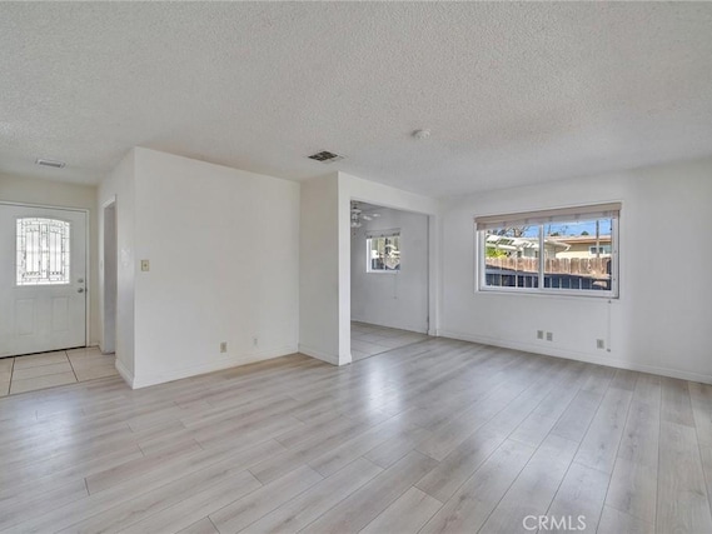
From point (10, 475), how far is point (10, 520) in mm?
507

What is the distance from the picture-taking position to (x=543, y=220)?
4835 mm

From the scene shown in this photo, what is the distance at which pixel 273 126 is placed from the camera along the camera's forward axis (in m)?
2.89

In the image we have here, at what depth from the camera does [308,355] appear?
470 centimetres

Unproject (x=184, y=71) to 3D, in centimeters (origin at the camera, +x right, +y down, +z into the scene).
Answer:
(-106, -121, 206)

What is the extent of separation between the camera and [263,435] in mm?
2515

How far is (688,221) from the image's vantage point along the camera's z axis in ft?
12.6

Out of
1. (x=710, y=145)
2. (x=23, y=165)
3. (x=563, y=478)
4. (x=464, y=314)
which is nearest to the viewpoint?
(x=563, y=478)

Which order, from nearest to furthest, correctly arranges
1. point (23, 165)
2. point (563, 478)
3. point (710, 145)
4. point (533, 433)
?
point (563, 478)
point (533, 433)
point (710, 145)
point (23, 165)

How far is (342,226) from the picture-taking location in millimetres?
4345

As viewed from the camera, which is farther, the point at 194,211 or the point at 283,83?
the point at 194,211

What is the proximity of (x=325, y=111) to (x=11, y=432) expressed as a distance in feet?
11.2

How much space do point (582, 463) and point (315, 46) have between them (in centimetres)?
303

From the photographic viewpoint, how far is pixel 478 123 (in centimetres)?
282

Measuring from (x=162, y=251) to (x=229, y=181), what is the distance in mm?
1176

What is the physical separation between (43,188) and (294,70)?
15.8 ft

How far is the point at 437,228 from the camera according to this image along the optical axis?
5.96m

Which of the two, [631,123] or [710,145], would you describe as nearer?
[631,123]

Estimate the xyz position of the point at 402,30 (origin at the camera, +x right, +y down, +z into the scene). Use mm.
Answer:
(232, -1201, 1709)

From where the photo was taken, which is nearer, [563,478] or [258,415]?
[563,478]

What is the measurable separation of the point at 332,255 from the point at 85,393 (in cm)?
296

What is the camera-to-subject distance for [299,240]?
4.90 m

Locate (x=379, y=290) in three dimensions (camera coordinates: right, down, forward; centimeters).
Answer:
(49, 51, 714)
